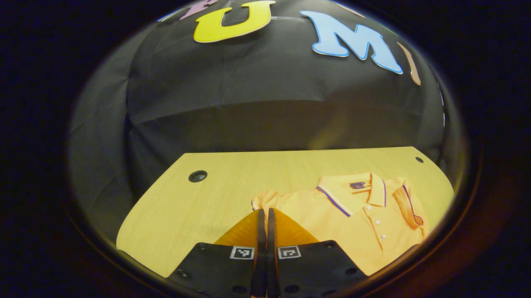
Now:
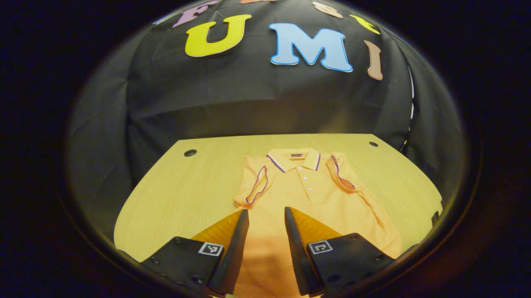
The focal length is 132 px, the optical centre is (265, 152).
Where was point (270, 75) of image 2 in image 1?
[313, 68]
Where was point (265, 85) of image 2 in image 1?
[308, 80]
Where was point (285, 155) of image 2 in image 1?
[342, 185]
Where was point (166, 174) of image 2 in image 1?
[161, 207]
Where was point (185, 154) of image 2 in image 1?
[191, 175]
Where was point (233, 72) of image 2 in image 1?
[262, 59]
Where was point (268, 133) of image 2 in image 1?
[309, 147]
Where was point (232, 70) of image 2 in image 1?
[261, 57]
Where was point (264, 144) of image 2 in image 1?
[304, 163]
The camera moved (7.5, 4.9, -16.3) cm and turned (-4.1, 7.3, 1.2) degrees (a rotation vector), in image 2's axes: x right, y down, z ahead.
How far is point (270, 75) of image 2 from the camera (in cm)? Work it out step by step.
Match in image 1: (313, 68)
Lens distortion: too large to triangulate
Depth ~ 43.4 cm
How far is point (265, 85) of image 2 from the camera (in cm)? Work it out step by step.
Match in image 1: (308, 80)
Lens distortion: too large to triangulate
Depth ~ 45.8 cm
